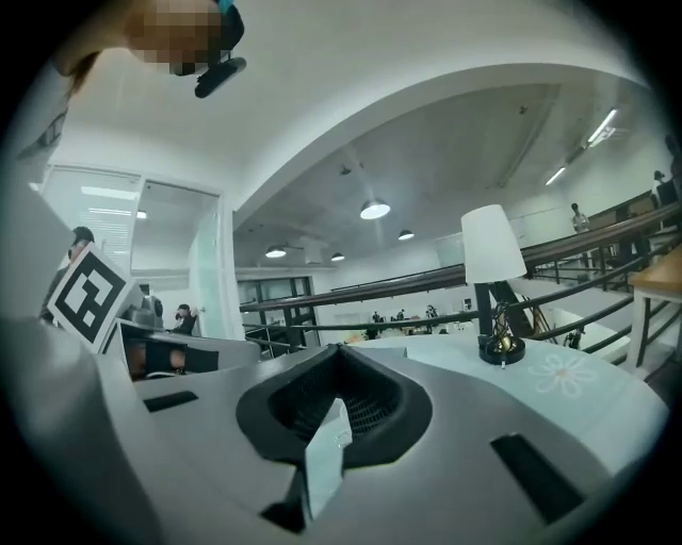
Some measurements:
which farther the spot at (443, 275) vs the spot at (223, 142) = spot at (223, 142)
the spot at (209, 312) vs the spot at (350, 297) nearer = spot at (350, 297)
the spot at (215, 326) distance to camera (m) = 1.55
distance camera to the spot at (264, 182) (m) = 1.38
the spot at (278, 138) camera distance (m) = 1.36
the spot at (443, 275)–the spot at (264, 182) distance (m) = 1.67
